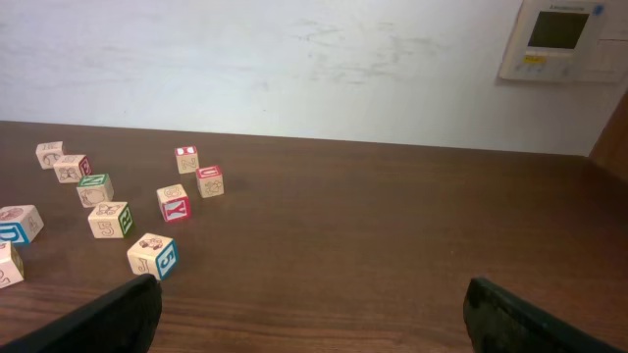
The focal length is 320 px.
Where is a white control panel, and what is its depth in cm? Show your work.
Location: (561, 39)
Edge pixels: (511, 38), (596, 42)
Size in the image = √((596 - 511)² + (42 - 38)²) = 85 px
Physical size ≈ 14.1 cm
Distance = focal length · physical size / size in the image = 320 · 14.1 / 85 = 53.1 cm
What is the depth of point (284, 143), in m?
0.608
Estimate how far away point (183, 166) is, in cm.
48.1
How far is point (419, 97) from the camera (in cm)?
58.4
